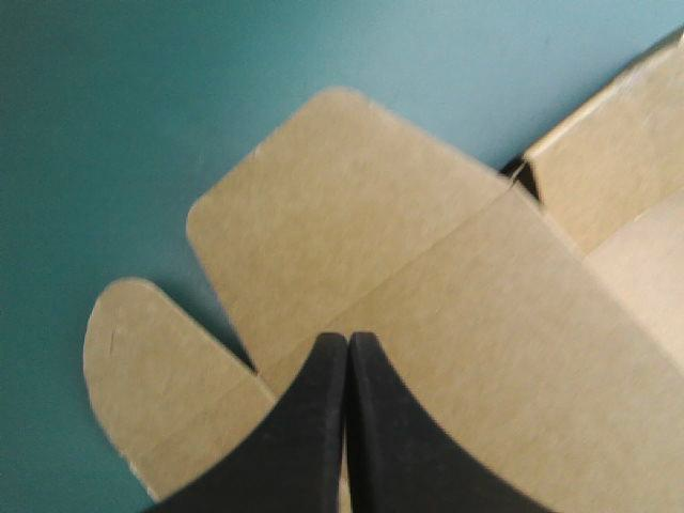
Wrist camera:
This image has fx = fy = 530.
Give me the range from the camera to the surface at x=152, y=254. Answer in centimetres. 32.6 cm
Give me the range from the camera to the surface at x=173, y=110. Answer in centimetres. 33.7 cm
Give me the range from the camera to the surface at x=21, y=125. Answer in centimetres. 32.5 cm
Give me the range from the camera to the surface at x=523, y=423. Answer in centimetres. 22.6 cm
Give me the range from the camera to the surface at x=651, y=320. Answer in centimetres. 35.8 cm
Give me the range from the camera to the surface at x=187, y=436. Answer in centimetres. 29.8 cm
